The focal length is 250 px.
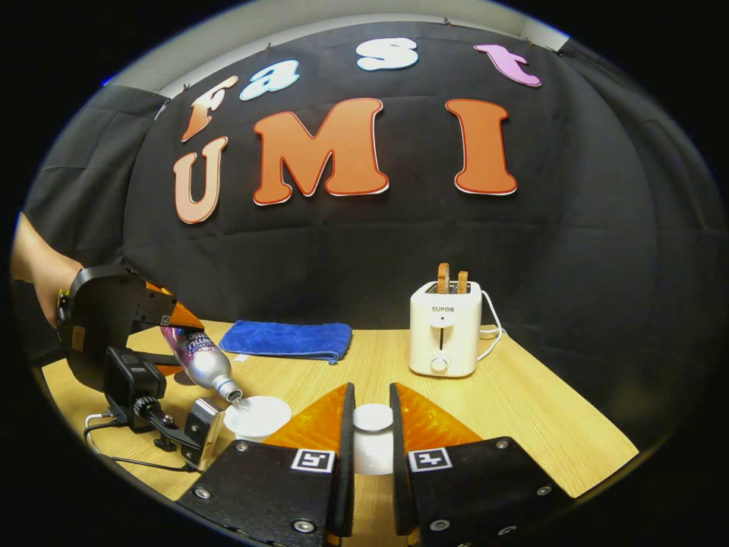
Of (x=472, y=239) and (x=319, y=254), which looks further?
(x=319, y=254)

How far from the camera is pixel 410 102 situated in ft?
1.498

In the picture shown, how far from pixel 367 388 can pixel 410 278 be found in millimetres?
317

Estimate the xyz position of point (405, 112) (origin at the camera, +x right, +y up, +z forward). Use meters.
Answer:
(0.099, 0.453, 0.467)

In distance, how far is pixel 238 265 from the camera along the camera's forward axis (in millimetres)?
656

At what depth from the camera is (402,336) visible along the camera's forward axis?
23.26 inches

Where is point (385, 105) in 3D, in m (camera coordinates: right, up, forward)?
(0.050, 0.482, 0.471)

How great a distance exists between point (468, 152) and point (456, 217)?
186mm

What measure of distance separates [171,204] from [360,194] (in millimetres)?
727

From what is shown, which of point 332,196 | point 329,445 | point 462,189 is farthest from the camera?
point 332,196

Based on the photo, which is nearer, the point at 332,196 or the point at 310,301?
the point at 332,196

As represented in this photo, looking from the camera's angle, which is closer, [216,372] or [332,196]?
[216,372]

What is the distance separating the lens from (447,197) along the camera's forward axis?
0.512 meters

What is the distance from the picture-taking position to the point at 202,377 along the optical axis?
209 mm

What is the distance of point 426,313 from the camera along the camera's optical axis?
1.227 feet

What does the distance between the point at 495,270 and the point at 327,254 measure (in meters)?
0.421

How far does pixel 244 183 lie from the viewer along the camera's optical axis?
59.1 cm

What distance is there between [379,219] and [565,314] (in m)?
0.586

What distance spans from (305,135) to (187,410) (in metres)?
0.725

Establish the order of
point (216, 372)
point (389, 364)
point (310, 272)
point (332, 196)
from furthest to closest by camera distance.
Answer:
1. point (310, 272)
2. point (332, 196)
3. point (389, 364)
4. point (216, 372)

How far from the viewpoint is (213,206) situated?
624mm

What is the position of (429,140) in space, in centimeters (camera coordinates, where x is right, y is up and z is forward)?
(15.1, 35.6, 47.9)

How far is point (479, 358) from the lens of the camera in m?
0.415
